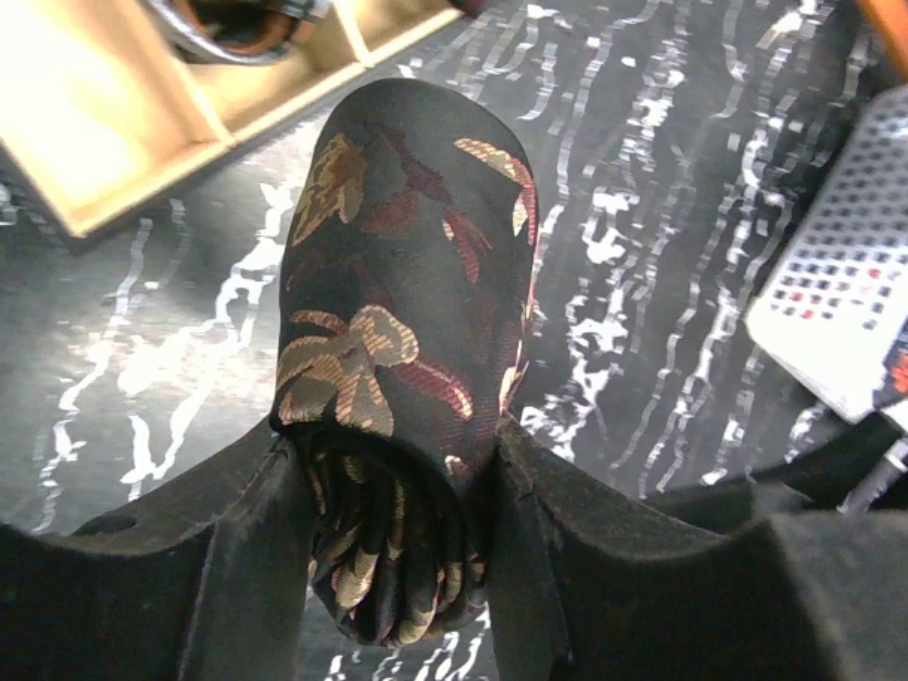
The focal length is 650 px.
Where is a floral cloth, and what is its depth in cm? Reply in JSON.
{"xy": [413, 234], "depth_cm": 11.9}
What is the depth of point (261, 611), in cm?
8.2
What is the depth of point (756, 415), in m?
0.489
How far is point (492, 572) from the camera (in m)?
0.104
